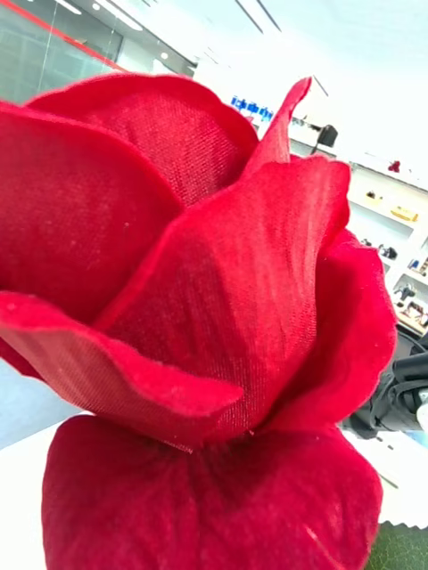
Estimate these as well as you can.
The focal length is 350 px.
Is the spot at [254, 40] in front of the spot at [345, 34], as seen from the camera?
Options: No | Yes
No
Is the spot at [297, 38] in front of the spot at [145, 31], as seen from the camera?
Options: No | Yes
Yes
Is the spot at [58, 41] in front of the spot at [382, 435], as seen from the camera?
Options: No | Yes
No
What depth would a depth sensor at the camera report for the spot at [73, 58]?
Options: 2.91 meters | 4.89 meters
4.89 meters
